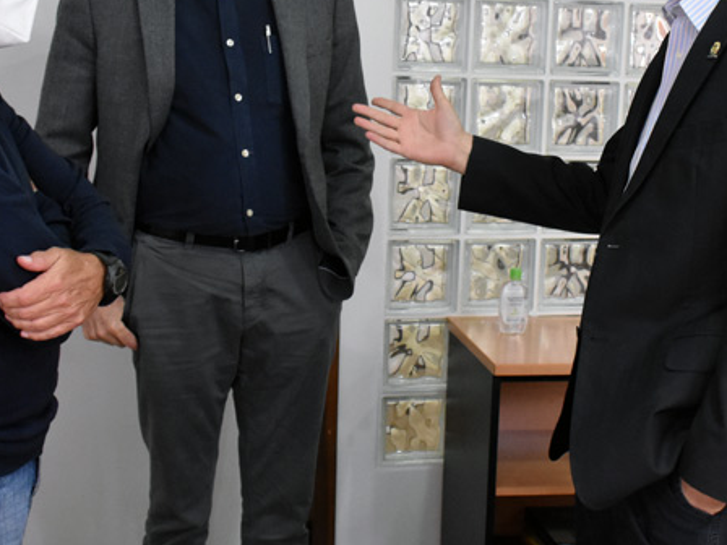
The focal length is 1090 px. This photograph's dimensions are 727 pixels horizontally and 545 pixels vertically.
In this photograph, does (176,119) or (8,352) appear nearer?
(8,352)

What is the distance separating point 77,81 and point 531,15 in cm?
123

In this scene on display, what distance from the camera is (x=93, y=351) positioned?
2847 millimetres

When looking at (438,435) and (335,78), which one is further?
(438,435)

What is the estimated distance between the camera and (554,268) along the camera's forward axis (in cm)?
301

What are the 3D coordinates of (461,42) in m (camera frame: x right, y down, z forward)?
(0.26, -0.61, 2.87)

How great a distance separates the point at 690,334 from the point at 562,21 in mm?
1572

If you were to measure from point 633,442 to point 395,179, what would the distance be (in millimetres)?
1460

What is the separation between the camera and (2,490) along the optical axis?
1.58 meters

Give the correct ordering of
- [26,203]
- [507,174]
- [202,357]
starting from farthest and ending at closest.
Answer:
1. [202,357]
2. [507,174]
3. [26,203]

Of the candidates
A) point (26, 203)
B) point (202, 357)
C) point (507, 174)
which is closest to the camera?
point (26, 203)

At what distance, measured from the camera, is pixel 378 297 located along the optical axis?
2938 millimetres

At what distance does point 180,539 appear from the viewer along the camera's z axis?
240cm

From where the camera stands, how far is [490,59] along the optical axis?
2.89 meters

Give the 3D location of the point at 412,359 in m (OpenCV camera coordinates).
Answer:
(0.14, 0.24, 3.00)

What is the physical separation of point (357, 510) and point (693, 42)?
1.83 m

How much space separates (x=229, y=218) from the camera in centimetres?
229

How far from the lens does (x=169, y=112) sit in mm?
2279

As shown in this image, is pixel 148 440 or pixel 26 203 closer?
pixel 26 203

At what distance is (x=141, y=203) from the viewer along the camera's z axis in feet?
7.63

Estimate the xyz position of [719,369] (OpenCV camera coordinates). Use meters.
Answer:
(0.48, 0.13, 1.45)

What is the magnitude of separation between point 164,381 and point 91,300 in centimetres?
71

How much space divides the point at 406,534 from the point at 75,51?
1577 millimetres
